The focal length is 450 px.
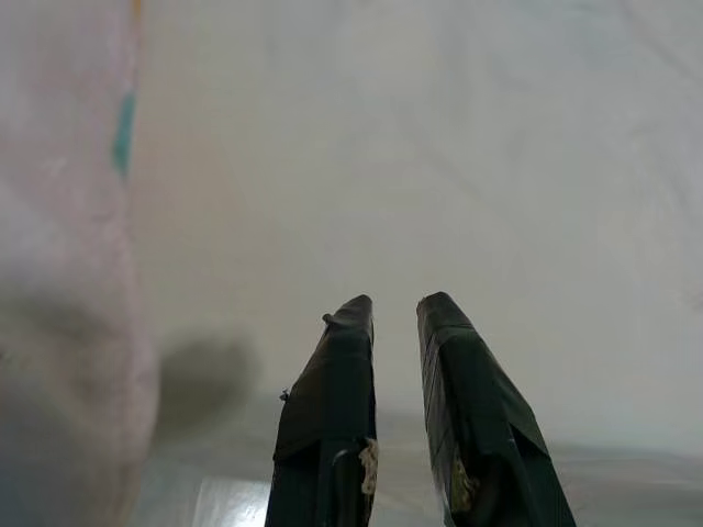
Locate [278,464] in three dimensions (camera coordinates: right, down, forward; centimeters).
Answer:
(-1.0, 3.0, 6.5)

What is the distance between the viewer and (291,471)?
0.064m

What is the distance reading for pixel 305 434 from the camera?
0.216 ft

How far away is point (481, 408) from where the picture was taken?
67mm

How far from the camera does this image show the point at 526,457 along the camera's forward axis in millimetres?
66

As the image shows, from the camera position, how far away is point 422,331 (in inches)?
3.75

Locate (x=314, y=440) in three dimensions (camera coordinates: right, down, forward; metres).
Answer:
(-0.005, 0.026, 0.064)

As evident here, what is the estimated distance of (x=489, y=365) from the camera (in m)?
0.074

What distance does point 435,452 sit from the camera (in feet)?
0.259

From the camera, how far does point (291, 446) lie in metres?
0.066

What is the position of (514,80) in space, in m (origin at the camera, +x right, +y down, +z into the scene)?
(0.125, -0.133, 0.335)

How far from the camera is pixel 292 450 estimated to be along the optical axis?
0.065m
